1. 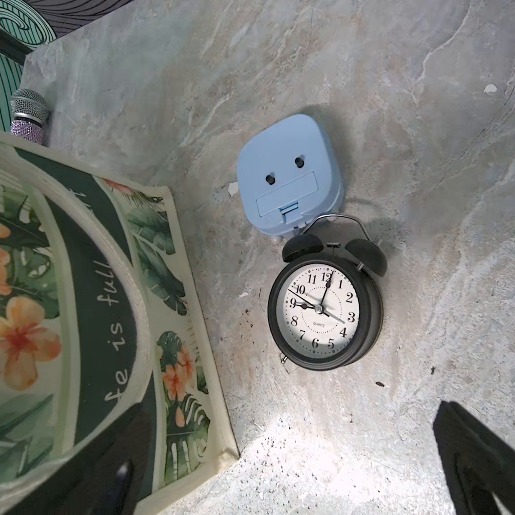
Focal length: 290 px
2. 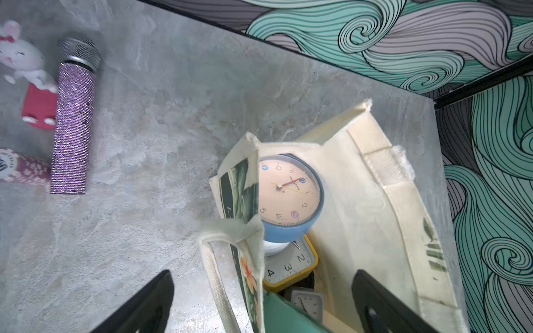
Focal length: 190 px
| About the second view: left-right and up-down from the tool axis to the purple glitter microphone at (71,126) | 287 millimeters left, then 16 millimeters up. |
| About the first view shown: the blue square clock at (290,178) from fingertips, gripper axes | 0 millimeters right, then 30 millimeters up, then 194 millimeters forward. |
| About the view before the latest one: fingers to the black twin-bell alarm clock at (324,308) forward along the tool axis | 124 millimeters. |
